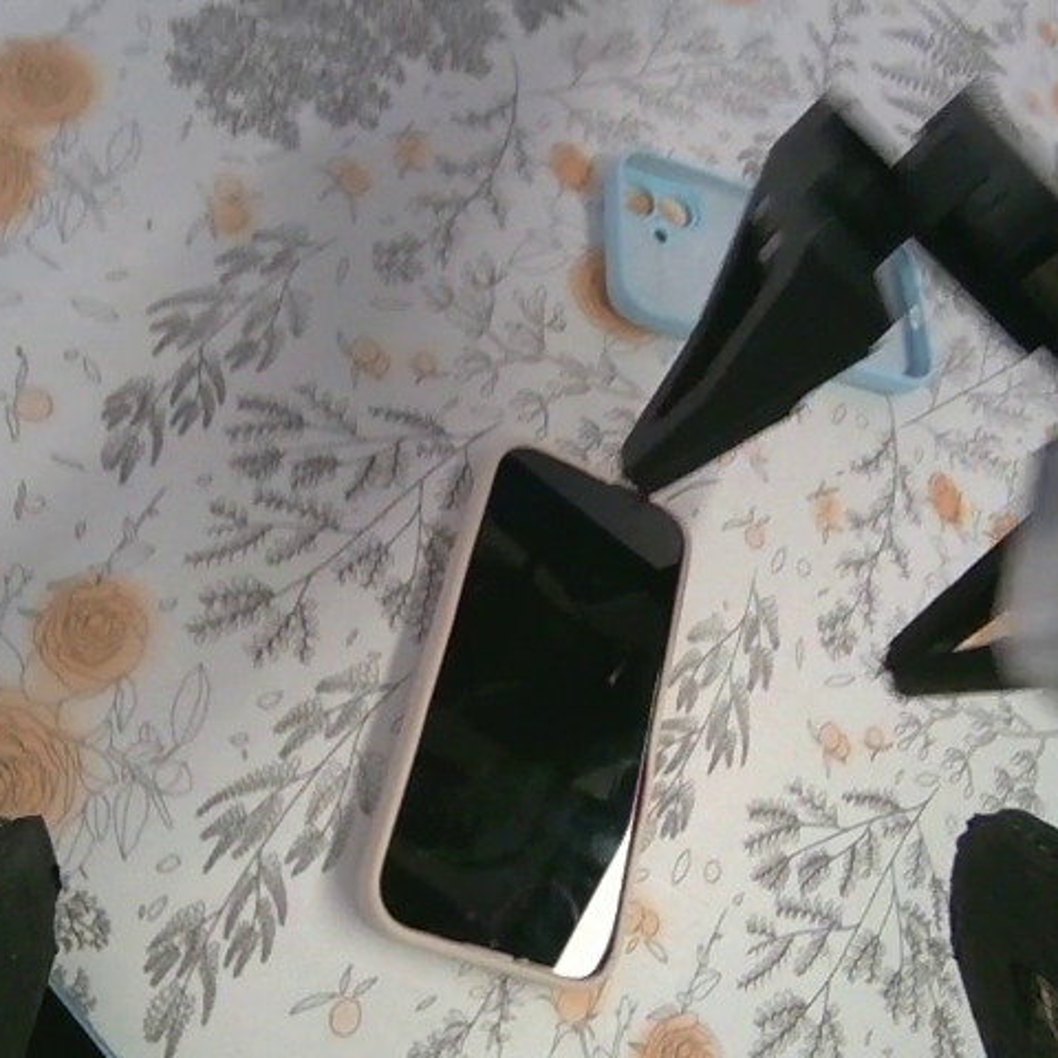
- Please provide the camera-relative position of the phone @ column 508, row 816 as an (x, y, z) triple in centimeters, using the convention x forward, y right, z up.
= 26.5, 0.7, -8.1
